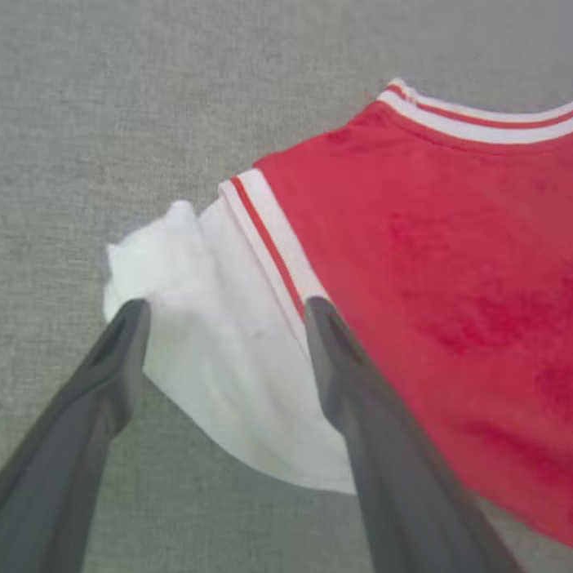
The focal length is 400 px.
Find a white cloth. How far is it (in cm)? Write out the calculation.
Position in the image: (228, 360)
Edges: (147, 226), (291, 482)
Size in pixels = sqrt((291 - 147)^2 + (482 - 226)^2) = 294 px
Real size ≈ 10.7 cm
Distance = focal length * real size / size in pixels = 400 * 10.7 / 294 = 14.6 cm
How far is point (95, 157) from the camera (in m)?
0.16
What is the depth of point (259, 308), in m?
0.15
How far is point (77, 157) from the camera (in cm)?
15.5
